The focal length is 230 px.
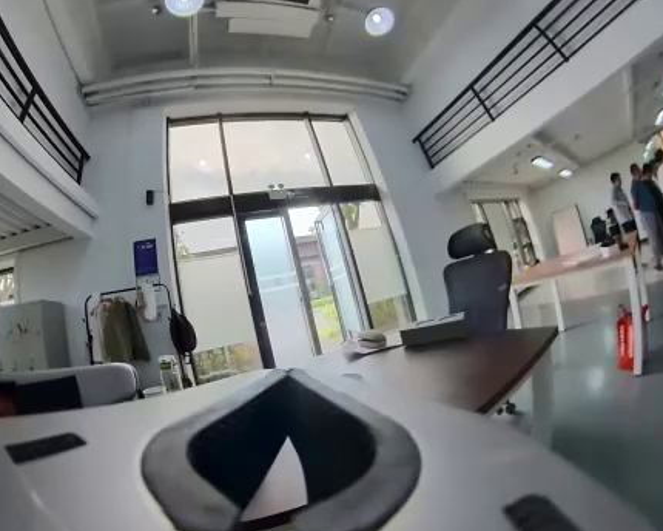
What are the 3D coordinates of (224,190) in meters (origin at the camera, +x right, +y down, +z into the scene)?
(-1.574, -1.128, 3.105)

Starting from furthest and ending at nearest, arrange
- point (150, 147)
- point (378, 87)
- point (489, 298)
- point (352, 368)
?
point (378, 87)
point (150, 147)
point (489, 298)
point (352, 368)

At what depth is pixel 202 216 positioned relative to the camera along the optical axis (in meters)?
2.898

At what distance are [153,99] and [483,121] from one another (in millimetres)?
5494

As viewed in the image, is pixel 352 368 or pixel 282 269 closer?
pixel 352 368

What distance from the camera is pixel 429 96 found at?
3.896 metres

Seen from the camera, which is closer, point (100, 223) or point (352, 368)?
point (352, 368)

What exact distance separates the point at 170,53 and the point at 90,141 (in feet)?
6.915

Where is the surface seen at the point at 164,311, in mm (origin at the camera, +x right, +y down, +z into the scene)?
(-1916, 555, 2232)

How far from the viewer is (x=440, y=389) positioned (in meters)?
0.467

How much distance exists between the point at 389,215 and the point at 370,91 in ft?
8.441

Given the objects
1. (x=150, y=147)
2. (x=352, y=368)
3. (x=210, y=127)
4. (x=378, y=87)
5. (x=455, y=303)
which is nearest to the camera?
(x=352, y=368)

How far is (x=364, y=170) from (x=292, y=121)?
165.0cm

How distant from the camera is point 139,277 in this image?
7.150ft

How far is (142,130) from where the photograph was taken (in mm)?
2479

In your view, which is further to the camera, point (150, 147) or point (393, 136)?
point (393, 136)

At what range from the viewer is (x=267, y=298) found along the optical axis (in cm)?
305.5

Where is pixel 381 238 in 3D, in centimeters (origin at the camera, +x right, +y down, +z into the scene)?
(86.2, -45.7, 398.3)

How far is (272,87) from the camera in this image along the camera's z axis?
3.299 metres

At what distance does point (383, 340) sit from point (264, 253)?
253.3cm

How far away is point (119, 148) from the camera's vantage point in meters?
2.291

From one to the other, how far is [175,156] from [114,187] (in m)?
1.081

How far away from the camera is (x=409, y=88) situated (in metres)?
4.217
